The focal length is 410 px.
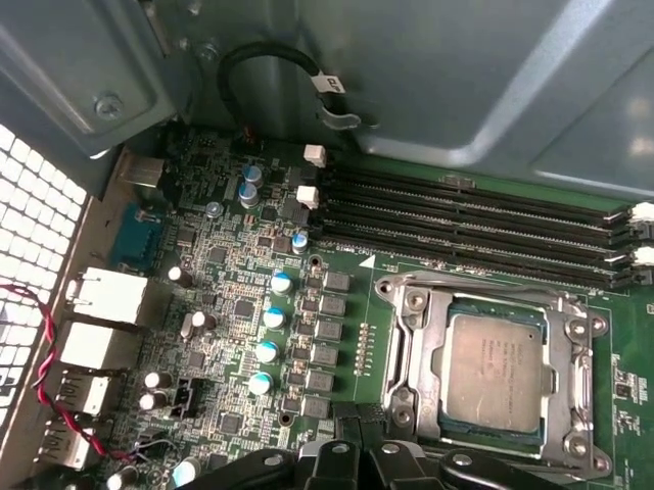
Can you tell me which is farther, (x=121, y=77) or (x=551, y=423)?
(x=551, y=423)

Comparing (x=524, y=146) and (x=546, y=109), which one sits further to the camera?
(x=524, y=146)

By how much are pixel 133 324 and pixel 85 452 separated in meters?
0.049

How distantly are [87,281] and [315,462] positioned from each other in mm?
102

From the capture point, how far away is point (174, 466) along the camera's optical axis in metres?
0.155

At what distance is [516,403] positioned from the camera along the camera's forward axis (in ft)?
0.519

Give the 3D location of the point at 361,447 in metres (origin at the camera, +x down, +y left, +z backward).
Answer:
(0.057, -0.010, -0.115)

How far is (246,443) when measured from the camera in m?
0.158

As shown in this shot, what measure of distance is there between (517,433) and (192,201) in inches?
6.65

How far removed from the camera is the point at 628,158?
166 mm

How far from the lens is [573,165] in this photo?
0.178 meters

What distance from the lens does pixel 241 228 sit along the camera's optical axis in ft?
0.599

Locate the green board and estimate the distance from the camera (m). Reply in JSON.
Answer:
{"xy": [246, 296], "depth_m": 0.174}

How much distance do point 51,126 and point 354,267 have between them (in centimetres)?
12.1

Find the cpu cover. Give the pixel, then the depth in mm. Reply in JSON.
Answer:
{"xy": [420, 337], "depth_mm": 165}

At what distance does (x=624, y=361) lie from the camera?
0.172m

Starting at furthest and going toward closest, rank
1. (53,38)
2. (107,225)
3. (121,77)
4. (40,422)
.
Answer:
1. (107,225)
2. (40,422)
3. (121,77)
4. (53,38)

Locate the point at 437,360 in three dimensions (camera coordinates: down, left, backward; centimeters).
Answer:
(4.5, -4.5, -16.3)

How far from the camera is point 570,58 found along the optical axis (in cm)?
12.5
